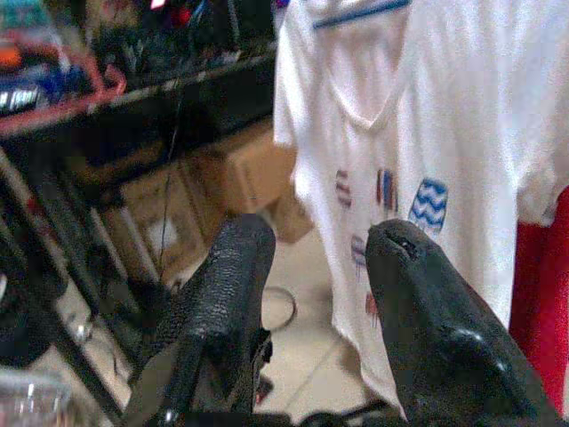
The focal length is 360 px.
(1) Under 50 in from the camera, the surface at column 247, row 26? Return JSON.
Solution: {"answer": true}
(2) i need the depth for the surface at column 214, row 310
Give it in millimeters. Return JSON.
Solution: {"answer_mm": 61}
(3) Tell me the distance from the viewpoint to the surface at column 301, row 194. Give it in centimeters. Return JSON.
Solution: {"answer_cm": 63.4}
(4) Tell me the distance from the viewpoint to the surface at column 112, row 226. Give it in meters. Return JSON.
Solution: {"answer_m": 1.083}
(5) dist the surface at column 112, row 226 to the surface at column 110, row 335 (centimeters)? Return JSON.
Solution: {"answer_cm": 34.7}
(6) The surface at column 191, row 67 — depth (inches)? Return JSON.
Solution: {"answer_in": 40.0}
